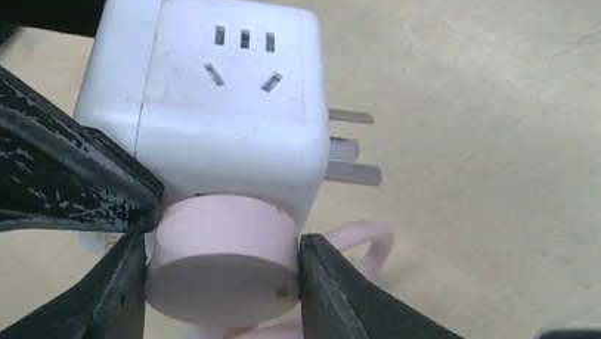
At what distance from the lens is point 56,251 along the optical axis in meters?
0.322

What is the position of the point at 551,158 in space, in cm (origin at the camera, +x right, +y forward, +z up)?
(9.2, 24.7, 0.5)

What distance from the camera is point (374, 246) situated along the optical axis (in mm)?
242

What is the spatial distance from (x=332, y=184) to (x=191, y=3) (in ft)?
0.436

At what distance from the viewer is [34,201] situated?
13.0cm

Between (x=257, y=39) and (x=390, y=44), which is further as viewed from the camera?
(x=390, y=44)

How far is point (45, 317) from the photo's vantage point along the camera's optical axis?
0.089 m

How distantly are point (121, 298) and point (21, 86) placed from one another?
1.78 inches

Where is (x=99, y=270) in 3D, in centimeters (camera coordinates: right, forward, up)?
(-3.5, 11.0, -1.8)

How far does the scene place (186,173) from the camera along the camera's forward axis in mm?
137

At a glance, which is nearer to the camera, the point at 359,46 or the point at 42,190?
the point at 42,190

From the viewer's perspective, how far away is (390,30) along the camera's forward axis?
285 millimetres

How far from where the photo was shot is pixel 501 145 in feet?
0.837

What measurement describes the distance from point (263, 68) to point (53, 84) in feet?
0.795

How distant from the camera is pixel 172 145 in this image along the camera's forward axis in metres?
0.134

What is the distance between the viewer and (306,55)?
0.157m

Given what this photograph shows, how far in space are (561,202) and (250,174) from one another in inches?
5.81

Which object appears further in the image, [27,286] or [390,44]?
[27,286]

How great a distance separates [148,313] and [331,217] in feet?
0.316

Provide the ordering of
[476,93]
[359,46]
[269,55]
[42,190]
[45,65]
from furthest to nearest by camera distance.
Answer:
[45,65] → [359,46] → [476,93] → [269,55] → [42,190]

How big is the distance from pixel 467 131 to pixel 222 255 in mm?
158

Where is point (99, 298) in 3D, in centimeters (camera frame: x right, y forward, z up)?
(-3.1, 9.6, -2.0)

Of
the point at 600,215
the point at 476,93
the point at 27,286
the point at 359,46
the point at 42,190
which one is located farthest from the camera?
the point at 27,286
